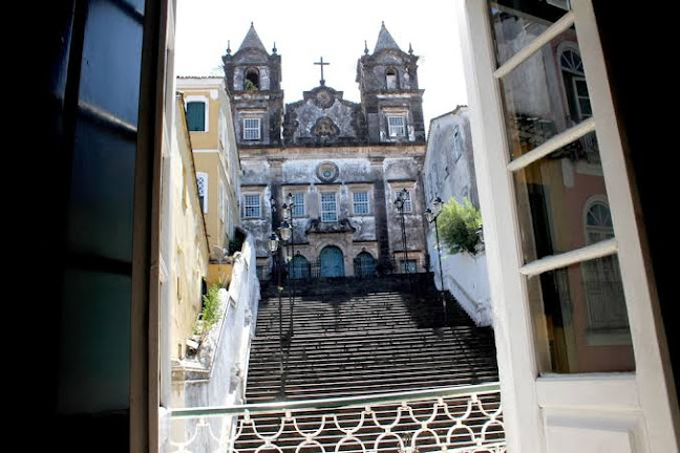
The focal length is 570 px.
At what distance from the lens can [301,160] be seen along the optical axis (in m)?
27.2

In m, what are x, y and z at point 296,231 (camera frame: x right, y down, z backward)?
(-1.98, 0.21, -26.16)

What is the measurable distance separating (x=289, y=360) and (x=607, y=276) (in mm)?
11713

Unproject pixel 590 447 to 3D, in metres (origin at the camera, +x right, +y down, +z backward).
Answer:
(0.80, 0.71, -1.84)

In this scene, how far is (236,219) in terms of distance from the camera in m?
23.6

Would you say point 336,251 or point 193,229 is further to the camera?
point 336,251

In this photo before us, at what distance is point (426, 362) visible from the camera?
12.8 metres

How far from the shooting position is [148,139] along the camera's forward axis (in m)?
1.79

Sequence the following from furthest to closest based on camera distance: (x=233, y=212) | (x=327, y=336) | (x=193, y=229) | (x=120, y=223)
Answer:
(x=233, y=212) → (x=327, y=336) → (x=193, y=229) → (x=120, y=223)

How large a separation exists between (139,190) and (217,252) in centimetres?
1276

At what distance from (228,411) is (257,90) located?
2668 centimetres

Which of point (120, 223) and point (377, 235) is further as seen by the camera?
point (377, 235)

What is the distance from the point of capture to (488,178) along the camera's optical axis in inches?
94.7

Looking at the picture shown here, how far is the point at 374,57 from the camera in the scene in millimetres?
29953

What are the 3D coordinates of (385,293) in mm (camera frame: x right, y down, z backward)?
(1474, 2152, -18562)

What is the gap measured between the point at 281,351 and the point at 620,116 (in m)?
10.5

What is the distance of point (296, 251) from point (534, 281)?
23.8 meters

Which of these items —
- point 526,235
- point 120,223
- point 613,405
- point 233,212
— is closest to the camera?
point 120,223

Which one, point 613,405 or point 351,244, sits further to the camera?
point 351,244

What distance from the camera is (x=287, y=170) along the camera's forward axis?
26984mm

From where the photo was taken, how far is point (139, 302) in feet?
5.54

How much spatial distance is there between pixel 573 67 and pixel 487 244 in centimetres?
78

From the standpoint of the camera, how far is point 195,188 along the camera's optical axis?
31.6 ft
